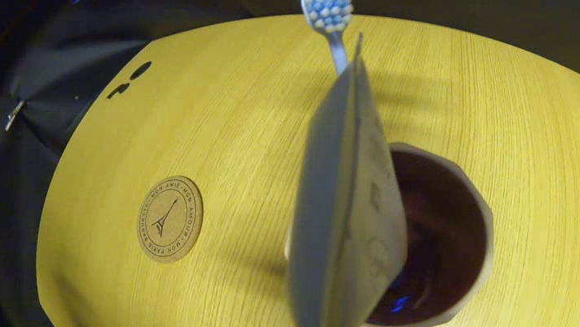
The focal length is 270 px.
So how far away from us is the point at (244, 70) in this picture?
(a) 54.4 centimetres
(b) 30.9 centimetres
b
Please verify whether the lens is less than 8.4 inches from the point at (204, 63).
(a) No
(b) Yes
a
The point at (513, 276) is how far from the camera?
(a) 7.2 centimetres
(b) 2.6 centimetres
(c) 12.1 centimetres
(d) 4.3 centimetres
c
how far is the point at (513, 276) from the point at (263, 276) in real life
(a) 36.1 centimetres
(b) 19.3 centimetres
b
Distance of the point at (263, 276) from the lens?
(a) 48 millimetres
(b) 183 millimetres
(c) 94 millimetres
b
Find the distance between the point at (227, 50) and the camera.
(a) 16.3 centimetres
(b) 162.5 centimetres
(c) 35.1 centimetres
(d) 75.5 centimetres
c
